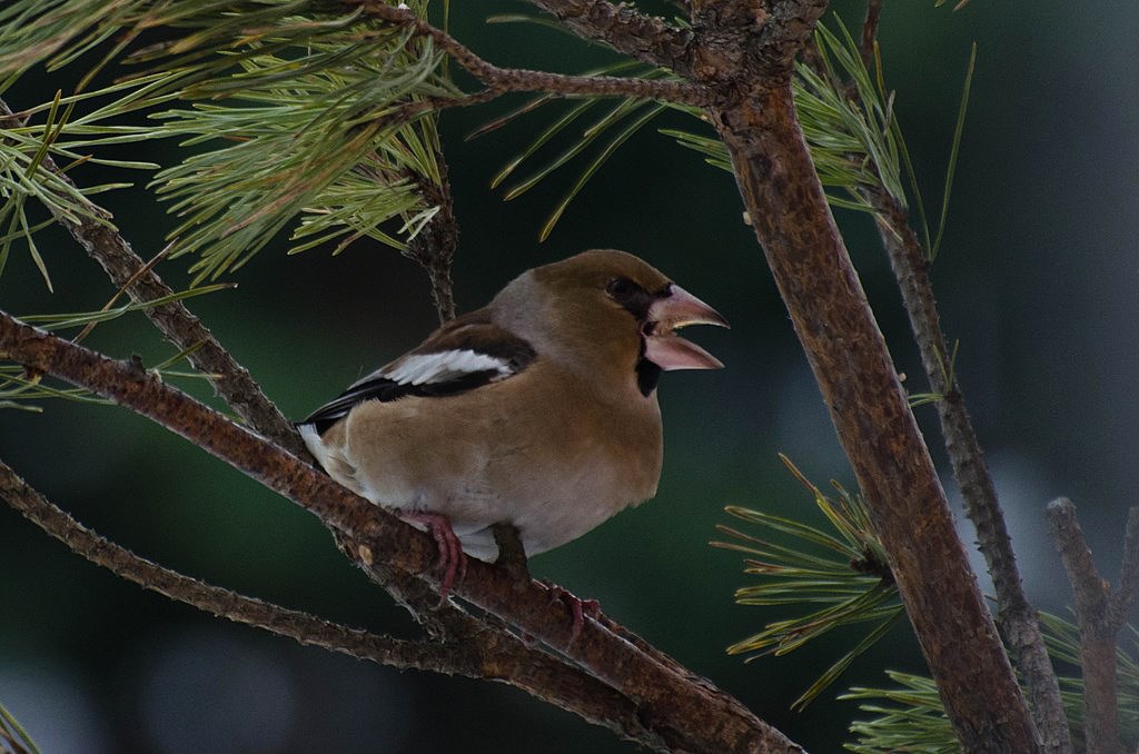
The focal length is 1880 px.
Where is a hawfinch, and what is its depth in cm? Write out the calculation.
Position in the image: (520, 408)
Opposite edges: (352, 489), (711, 309)
Span in the image = √((711 − 352)² + (489 − 309)²) = 402 px
True span ≈ 11.3 cm
Depth = focal length × true span / span in the image = 1880 × 11.3 / 402 = 52.8 cm
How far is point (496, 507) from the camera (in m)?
0.505
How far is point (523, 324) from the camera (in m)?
0.561
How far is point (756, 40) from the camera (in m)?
0.402
